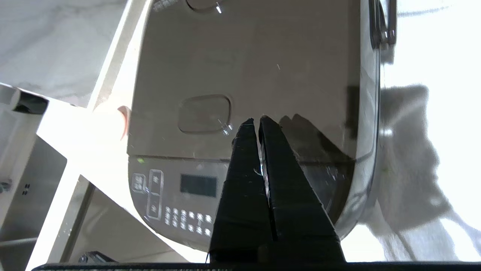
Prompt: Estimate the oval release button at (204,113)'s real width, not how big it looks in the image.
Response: roughly 3.4 cm

